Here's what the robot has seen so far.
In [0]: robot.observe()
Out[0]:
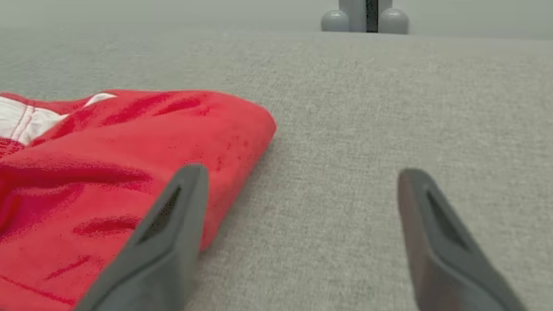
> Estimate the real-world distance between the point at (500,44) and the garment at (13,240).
0.304 m
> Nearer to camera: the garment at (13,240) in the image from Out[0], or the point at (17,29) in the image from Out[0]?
The garment at (13,240) in the image from Out[0]
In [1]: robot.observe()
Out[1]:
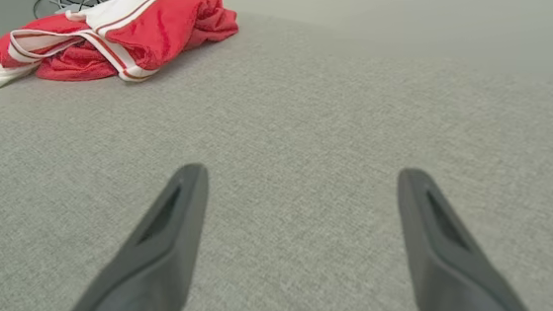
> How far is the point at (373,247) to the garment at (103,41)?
0.305 m
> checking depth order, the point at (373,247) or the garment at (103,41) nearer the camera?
The point at (373,247)
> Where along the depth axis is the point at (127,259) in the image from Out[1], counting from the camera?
0.081 m
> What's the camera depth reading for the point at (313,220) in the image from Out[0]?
0.205 m
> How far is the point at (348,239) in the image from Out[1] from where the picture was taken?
0.223 m
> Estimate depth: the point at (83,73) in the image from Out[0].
0.342 m
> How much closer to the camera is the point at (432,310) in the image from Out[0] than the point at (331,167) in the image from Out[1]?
0.187 m
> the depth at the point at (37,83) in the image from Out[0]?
0.338 m
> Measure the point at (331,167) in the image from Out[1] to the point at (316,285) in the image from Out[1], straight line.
0.083 m
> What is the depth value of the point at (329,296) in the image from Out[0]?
0.177 m
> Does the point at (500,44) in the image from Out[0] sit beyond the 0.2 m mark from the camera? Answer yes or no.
Yes
